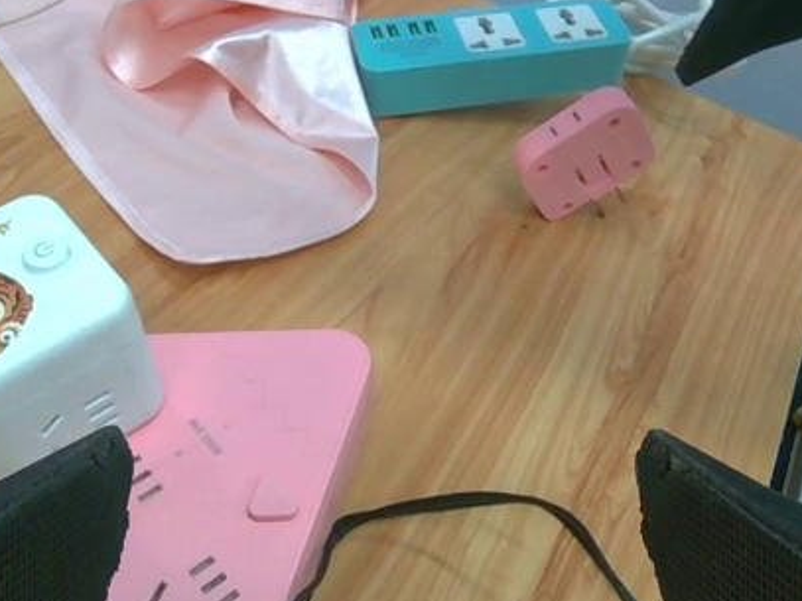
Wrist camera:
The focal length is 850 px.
Prompt: Does the teal power strip at pixel (x=538, y=50) span less than 40 millimetres in width? (yes/no)
Response: no

Prompt: Is the pink plug at pixel (x=586, y=148) less than 100 millimetres wide? (yes/no)
Response: yes

Prompt: Which way, right or left, should the pink cloth at pixel (x=186, y=69) be shifted to be centred horizontally in the image?
Response: right

Prompt: Determine if the pink cloth at pixel (x=186, y=69) sits right or left of the pink plug at pixel (x=586, y=148) in the picture.
Response: left

Prompt: In the picture, would the pink cloth at pixel (x=186, y=69) be moved right or left to get to the teal power strip at pixel (x=538, y=50)?
Response: right

Prompt: Measured from the teal power strip at pixel (x=538, y=50), is the pink plug at pixel (x=586, y=148) up or down in the camera frame?
Response: down

